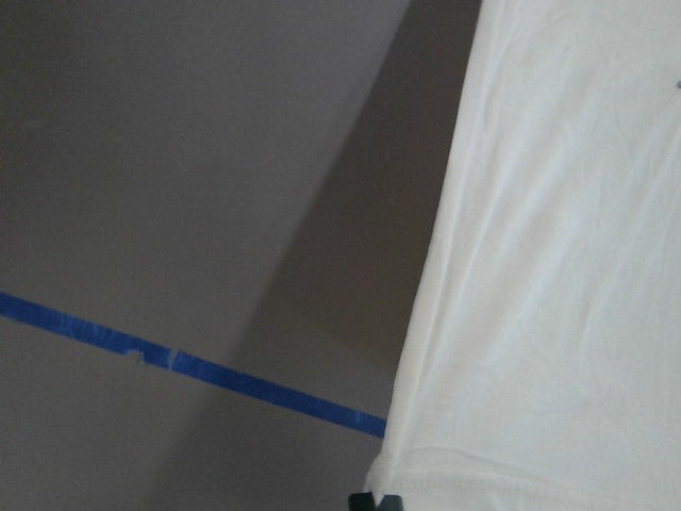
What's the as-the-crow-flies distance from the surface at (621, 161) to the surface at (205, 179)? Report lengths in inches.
About 8.6 inches.
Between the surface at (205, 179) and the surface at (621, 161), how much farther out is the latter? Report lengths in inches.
About 1.4 inches.
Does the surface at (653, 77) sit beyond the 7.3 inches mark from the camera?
Yes.
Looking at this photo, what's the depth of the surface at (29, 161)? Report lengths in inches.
About 8.5 inches.
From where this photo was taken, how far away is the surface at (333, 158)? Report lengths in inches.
About 9.6 inches.
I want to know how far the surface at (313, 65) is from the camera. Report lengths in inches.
About 9.3 inches.
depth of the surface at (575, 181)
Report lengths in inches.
About 10.3 inches.
